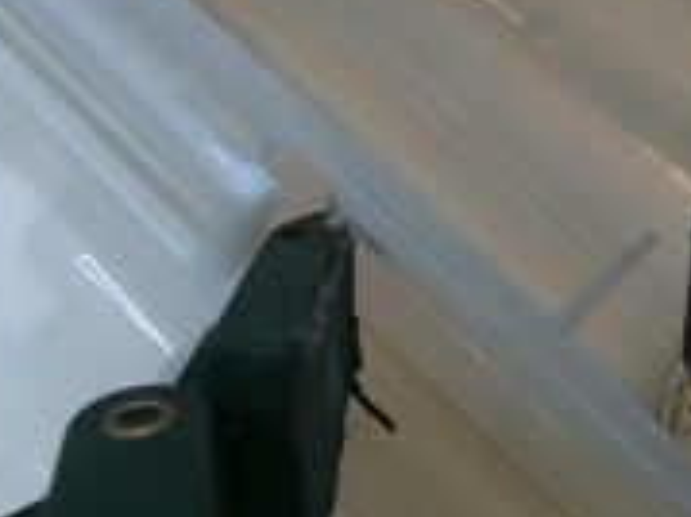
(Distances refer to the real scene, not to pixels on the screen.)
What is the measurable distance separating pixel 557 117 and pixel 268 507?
138mm

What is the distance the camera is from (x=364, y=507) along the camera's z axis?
0.166 m

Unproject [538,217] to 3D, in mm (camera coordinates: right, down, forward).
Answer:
(43, -9, 182)

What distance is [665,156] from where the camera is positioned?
7.25 inches

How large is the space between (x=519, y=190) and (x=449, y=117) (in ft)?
0.079

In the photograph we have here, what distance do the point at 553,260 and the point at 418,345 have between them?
0.035 m

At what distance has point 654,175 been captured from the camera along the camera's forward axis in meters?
0.183

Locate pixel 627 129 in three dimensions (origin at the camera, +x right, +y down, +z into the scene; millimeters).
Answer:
(65, -30, 187)

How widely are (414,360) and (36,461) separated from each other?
76 mm

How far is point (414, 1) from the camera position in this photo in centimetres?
20.2

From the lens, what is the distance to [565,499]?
0.162 m

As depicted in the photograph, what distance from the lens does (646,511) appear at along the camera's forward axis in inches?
6.20

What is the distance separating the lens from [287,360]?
73 mm

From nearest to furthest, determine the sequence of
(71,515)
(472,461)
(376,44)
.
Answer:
(71,515), (472,461), (376,44)

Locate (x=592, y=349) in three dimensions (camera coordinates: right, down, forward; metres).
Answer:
(0.052, 0.019, 0.171)

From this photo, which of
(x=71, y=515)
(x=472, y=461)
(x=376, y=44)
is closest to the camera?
(x=71, y=515)

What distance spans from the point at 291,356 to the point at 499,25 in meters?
0.147

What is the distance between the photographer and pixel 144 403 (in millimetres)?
74

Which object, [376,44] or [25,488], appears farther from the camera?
[376,44]

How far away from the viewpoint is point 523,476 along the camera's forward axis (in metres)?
0.165

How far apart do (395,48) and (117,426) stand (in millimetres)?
146

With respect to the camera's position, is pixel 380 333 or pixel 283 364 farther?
pixel 380 333
